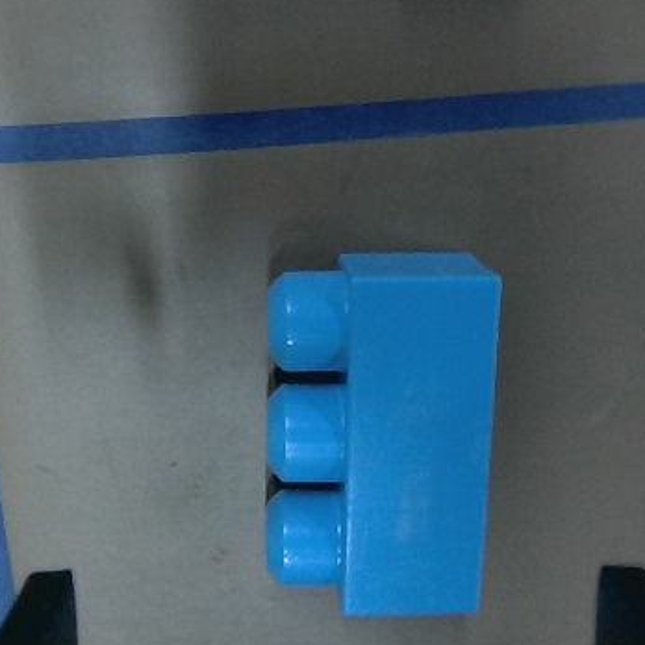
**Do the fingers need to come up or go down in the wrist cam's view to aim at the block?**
up

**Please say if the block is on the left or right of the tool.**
right

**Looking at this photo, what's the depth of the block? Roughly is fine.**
8 in

